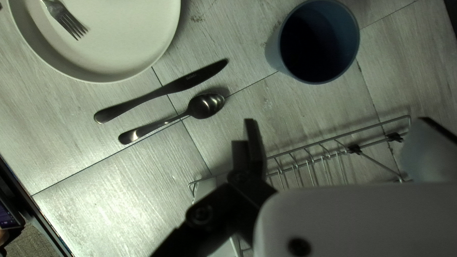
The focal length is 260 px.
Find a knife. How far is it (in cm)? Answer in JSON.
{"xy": [188, 81], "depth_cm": 42.3}
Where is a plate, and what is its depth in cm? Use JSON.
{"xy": [132, 25], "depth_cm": 40.3}
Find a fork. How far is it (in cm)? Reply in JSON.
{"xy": [59, 12], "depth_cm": 39.6}
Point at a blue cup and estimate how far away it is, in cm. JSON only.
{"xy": [311, 47], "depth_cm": 38.7}
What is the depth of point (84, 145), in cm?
44.3
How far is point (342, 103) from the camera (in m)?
0.440
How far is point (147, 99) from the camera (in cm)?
42.9
